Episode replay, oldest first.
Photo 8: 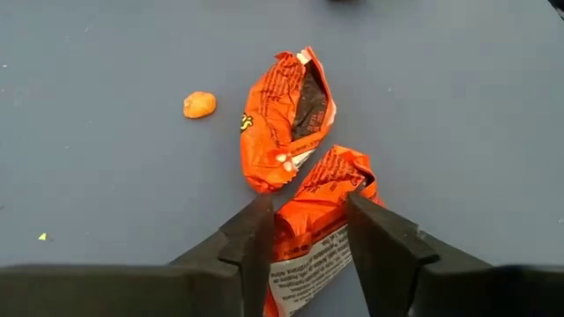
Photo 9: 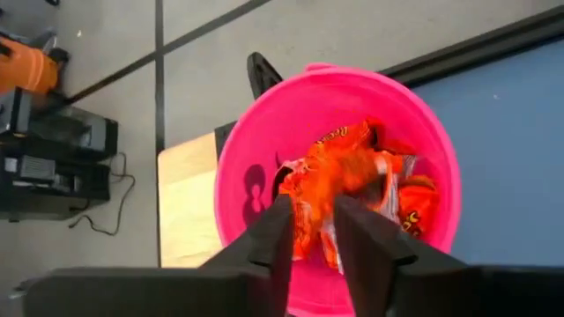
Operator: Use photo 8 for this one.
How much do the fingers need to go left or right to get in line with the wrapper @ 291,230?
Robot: left by 0.3 inches
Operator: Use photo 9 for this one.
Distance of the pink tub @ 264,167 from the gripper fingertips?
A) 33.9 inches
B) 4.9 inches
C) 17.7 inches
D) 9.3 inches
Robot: B) 4.9 inches
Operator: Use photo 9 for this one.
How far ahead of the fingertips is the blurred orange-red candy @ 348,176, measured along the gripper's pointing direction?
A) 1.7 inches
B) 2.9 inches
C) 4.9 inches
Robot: B) 2.9 inches
